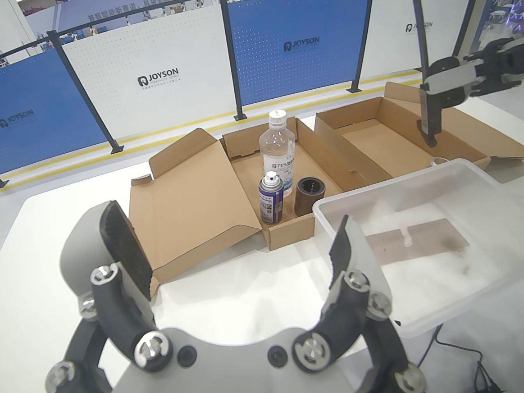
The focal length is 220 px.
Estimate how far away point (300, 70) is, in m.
2.351
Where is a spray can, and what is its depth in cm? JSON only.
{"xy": [271, 187], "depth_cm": 36.7}
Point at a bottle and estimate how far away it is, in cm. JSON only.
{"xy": [277, 142], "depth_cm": 37.9}
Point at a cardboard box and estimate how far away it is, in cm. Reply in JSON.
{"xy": [377, 132], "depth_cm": 58.7}
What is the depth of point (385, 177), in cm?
40.1
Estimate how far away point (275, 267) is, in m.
0.374
